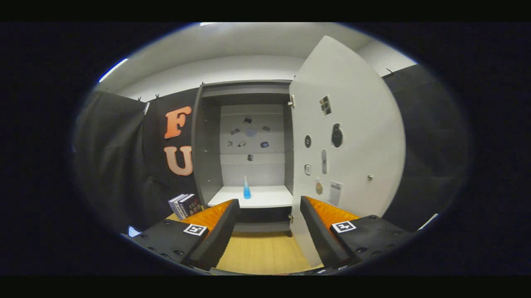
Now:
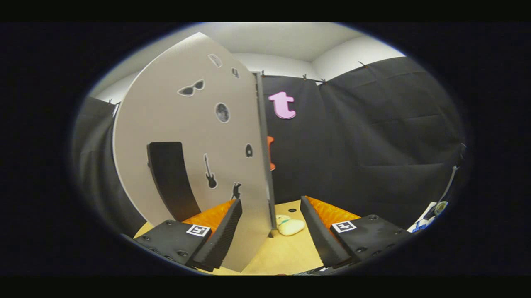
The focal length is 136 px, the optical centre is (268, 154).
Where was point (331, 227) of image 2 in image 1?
on the gripper
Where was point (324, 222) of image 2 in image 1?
on the gripper
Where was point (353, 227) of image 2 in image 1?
on the gripper
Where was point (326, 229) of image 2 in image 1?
on the gripper
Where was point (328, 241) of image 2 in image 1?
on the gripper
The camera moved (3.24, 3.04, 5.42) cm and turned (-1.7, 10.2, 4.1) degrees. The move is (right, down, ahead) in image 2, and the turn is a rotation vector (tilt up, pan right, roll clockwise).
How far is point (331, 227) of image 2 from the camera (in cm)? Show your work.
In image 1: it moves with the camera, so can't triangulate
Depth ≈ 7.8 cm
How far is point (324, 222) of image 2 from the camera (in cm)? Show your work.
In image 1: it moves with the camera, so can't triangulate
Depth ≈ 8.9 cm
